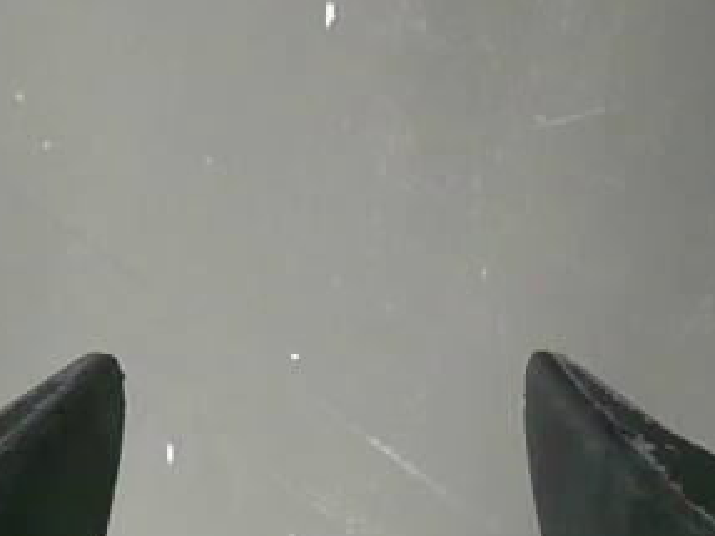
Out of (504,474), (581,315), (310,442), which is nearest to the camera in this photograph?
(581,315)

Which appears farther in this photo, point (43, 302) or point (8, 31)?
point (43, 302)

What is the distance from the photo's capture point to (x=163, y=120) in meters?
0.31

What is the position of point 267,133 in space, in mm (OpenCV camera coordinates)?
(-26, -39, 282)

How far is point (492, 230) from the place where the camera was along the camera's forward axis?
24.2 cm

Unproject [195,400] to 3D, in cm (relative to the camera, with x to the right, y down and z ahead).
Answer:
(-5.7, 4.6, 34.5)

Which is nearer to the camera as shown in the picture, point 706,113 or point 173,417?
point 706,113

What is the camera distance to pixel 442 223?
251 mm

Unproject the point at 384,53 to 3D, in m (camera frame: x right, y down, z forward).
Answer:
(0.007, -0.054, 0.246)

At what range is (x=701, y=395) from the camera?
8.68 inches

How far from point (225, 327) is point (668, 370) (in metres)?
0.15

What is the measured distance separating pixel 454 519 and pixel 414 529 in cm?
1.7

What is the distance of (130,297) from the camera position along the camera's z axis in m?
0.35

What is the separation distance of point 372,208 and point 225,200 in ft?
0.19

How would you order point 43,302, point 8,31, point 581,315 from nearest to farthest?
1. point 581,315
2. point 8,31
3. point 43,302

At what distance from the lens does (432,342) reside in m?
0.27

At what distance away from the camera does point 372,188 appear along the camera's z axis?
26.2 centimetres

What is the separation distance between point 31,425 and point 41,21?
258mm

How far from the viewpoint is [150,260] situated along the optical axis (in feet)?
1.10

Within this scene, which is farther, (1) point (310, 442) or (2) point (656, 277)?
(1) point (310, 442)

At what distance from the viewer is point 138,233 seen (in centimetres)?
33.6

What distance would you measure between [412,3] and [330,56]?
0.03 m
